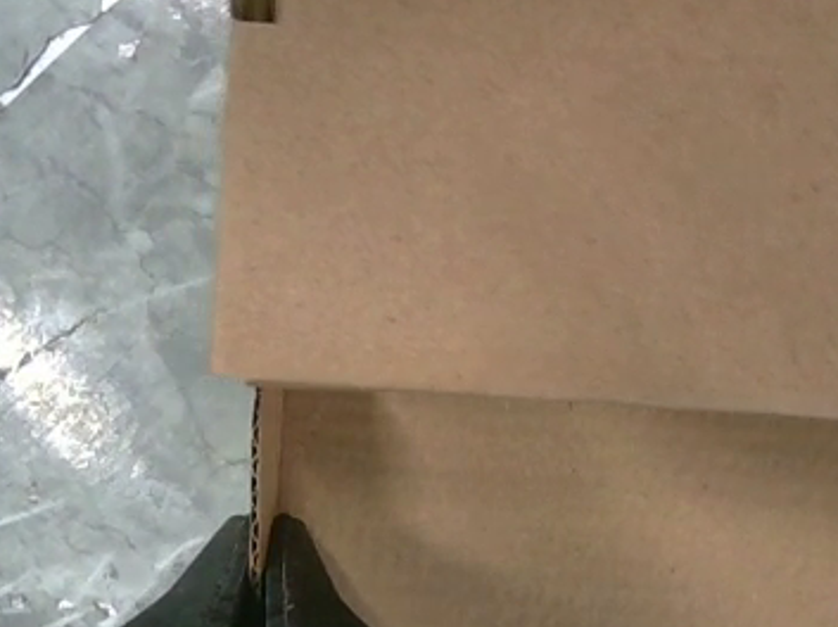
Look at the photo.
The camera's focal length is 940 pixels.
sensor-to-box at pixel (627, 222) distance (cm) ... 8.8
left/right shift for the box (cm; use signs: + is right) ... 3.7
